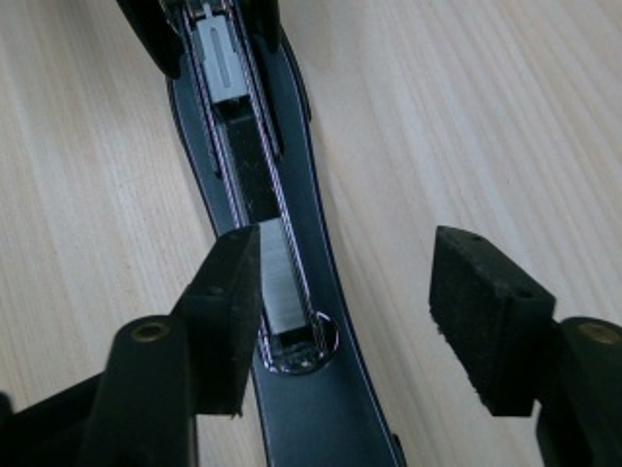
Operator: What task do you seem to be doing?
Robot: Loading or reaching for a stapler
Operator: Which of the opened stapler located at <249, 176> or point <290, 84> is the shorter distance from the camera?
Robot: opened stapler located at <249, 176>
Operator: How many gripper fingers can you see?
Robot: Two
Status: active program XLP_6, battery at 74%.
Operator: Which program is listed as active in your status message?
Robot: The active program is XLP_6.
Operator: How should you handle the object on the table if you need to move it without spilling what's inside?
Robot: Grip it gently by its sides and keep it level so that the loose staples don't fall out.
